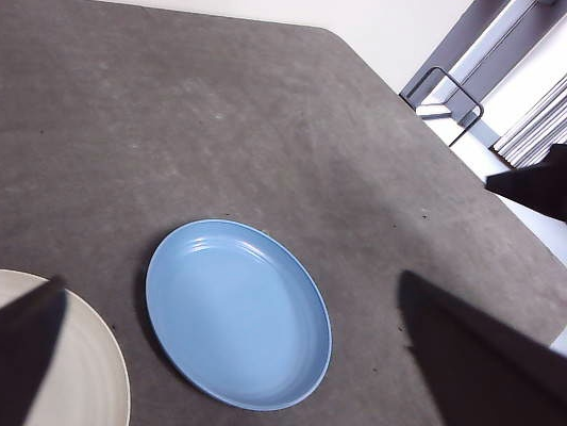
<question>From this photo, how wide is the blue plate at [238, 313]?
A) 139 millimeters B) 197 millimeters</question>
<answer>B) 197 millimeters</answer>
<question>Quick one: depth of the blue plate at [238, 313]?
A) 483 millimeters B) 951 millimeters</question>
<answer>A) 483 millimeters</answer>
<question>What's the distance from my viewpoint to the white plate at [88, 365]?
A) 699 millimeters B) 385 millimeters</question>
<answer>B) 385 millimeters</answer>
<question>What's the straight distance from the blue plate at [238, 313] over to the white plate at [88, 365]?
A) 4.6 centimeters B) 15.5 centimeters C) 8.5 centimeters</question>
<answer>B) 15.5 centimeters</answer>
